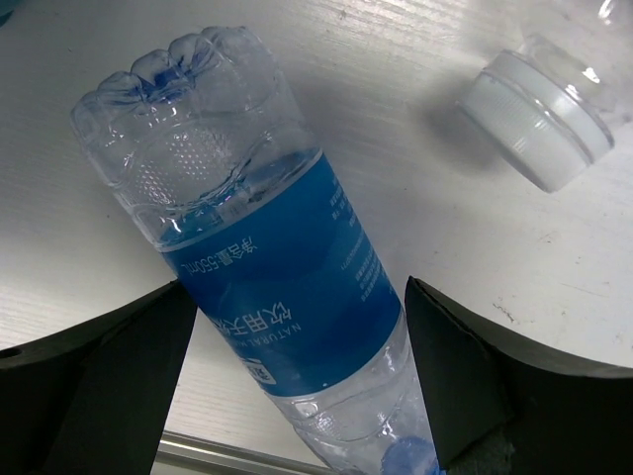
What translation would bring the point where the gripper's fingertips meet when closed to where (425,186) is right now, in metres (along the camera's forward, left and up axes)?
(0.008, -0.051, 0.040)

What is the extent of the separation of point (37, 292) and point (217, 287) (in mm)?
133

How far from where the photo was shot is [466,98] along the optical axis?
0.107 meters

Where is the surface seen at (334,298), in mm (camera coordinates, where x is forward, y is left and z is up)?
(119, -5, -17)

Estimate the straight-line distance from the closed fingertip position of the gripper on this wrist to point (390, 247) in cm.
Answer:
4.6

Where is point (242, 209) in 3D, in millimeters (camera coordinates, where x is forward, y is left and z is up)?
(106, 20, 9)

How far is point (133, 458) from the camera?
0.099m

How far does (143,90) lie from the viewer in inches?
4.05

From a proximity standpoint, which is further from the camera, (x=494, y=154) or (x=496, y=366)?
(x=494, y=154)

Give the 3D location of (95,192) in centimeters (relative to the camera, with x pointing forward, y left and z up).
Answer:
(16.4, 9.4, 2.2)

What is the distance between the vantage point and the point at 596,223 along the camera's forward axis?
0.162m

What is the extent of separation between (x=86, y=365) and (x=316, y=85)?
0.114 metres

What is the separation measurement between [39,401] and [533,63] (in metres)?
0.128

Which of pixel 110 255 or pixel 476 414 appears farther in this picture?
pixel 110 255

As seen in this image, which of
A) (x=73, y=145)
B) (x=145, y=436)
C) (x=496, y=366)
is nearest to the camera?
(x=496, y=366)

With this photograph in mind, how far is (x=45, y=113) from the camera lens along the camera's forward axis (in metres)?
0.149

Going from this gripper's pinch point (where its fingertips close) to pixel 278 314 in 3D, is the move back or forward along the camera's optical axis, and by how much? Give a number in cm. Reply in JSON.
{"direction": "back", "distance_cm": 3.4}

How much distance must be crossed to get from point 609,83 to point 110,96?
0.166 m

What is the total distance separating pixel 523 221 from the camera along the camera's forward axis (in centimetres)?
16.3

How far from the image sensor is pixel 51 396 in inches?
2.70

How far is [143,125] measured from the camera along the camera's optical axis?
0.103 metres

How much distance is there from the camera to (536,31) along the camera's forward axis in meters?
0.131

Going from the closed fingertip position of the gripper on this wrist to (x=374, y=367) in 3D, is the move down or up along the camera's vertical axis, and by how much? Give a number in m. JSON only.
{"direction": "down", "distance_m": 0.025}

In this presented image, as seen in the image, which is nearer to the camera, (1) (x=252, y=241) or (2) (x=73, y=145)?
(1) (x=252, y=241)

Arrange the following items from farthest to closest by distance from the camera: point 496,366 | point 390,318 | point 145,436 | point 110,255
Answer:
point 110,255, point 390,318, point 145,436, point 496,366

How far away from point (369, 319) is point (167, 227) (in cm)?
6.8

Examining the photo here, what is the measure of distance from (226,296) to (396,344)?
0.062m
